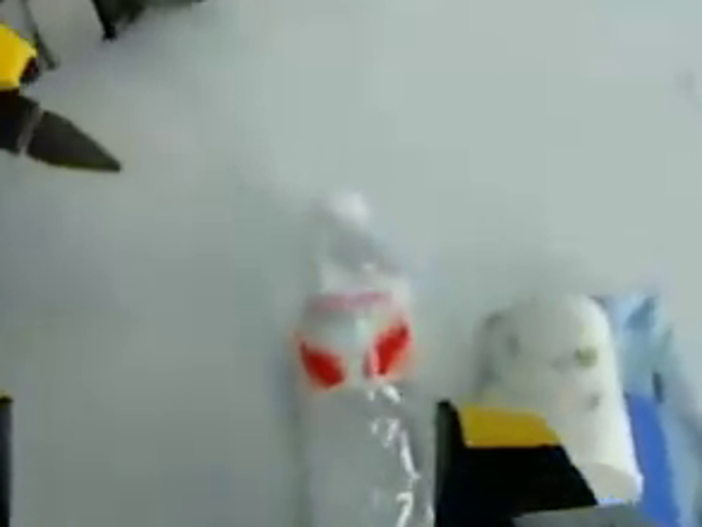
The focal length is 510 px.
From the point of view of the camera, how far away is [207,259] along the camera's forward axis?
0.295 m

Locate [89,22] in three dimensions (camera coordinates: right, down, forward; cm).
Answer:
(-82.2, -77.8, 134.9)

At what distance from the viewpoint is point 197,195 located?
1.071 ft

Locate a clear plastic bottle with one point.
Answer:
(360, 389)

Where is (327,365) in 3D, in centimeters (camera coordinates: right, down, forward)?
(-0.8, 4.0, 19.6)

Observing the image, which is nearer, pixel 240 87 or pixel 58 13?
pixel 240 87

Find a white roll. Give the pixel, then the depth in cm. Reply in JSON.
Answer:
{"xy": [557, 370], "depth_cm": 17.4}

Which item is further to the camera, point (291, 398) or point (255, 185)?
point (255, 185)

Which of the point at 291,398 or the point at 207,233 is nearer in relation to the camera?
the point at 291,398

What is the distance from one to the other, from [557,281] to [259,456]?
0.599 ft

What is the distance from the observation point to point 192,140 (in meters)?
0.361

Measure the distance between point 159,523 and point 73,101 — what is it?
1.271 ft

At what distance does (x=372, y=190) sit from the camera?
1.055 ft

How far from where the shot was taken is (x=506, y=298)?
27.2cm

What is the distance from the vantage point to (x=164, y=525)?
0.670 ft

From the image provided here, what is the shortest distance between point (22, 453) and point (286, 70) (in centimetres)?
35.2

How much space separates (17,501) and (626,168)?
424mm

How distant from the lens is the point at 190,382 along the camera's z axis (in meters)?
0.249

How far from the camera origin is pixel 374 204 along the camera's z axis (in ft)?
1.036
